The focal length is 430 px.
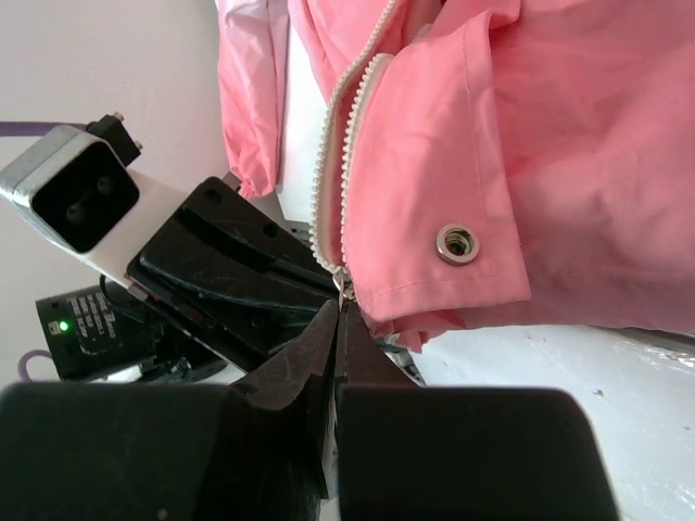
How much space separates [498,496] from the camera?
2.9 centimetres

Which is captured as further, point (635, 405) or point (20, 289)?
point (20, 289)

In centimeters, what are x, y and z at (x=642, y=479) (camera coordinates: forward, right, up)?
(25.9, 17.6, -13.7)

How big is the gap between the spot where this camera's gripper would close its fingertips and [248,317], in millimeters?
76

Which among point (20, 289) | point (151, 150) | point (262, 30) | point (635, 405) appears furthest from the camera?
point (151, 150)

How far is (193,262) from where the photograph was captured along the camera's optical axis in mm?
193

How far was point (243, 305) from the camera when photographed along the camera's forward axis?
20.8 centimetres

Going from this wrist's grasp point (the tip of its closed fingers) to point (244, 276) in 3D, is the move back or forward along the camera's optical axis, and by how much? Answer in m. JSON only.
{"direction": "forward", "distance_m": 0.045}

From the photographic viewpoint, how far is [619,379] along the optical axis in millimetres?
247

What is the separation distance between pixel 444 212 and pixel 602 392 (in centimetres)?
20.5

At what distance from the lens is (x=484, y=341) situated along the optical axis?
34.9 centimetres

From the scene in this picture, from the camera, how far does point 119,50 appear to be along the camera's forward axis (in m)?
0.65

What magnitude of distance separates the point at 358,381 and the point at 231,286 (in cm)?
12.5

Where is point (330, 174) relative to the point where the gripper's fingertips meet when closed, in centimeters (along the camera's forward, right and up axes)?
(0.5, -0.4, 4.9)

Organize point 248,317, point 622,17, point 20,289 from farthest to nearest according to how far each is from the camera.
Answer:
1. point 20,289
2. point 248,317
3. point 622,17

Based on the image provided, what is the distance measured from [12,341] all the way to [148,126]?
373 mm

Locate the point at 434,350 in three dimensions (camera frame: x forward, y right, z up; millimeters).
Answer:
(431, 79, -94)

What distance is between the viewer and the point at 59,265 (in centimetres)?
62.4

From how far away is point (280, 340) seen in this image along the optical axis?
21.1 centimetres

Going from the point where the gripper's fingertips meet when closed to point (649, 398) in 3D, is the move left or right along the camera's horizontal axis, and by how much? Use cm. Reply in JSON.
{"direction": "right", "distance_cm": 16.9}

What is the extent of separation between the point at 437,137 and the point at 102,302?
0.22m

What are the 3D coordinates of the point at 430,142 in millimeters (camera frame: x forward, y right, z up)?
(131, 23, 35)

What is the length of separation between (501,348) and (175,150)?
612 millimetres

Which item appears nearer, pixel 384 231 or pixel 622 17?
pixel 384 231

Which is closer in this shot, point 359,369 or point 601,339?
point 359,369

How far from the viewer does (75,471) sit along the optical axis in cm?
3.0

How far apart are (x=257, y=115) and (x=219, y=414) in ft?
1.87
